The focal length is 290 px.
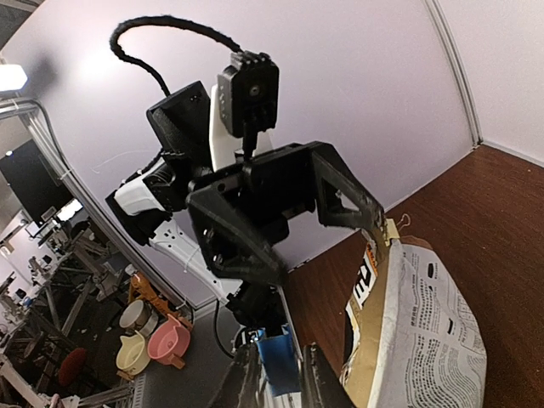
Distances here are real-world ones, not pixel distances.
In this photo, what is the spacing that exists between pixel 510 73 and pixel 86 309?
446.4 centimetres

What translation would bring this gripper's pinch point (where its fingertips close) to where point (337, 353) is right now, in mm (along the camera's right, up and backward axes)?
(109, -220, -376)

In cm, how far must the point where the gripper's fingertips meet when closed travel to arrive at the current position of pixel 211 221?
9.4

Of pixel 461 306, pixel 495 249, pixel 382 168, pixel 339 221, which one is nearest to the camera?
pixel 339 221

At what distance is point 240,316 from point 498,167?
70.8 cm

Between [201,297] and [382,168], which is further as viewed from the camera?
[201,297]

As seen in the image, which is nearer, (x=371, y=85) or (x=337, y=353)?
(x=337, y=353)

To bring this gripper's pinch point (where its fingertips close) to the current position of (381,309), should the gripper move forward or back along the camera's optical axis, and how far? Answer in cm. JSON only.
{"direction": "forward", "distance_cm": 12.1}

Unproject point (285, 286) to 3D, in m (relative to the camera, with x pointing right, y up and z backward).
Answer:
(0.022, -0.209, -0.691)

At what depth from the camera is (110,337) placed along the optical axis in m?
2.441

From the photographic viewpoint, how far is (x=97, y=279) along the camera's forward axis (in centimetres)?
115.2

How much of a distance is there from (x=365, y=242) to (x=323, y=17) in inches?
21.20

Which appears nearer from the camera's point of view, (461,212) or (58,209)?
(461,212)

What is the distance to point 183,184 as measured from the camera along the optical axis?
0.960ft

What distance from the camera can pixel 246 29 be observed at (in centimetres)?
54.5

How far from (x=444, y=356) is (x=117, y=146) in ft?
2.322

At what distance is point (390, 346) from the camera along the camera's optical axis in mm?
186

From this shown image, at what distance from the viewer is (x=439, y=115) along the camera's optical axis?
70.2cm

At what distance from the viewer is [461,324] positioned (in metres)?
0.249

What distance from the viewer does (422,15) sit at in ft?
1.927

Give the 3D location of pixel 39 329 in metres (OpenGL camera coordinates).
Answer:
(-2.566, -1.380, -2.177)

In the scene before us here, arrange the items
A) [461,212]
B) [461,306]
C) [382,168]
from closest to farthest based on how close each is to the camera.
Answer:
[461,306] → [461,212] → [382,168]

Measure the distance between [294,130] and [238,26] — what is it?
270mm

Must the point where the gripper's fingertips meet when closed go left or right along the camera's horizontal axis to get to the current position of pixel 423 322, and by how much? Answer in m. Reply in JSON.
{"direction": "right", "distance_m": 0.138}

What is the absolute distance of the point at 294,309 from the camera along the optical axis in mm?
615

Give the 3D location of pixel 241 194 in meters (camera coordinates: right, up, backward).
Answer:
(-0.024, 0.006, -0.205)

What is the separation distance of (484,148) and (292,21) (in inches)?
24.35
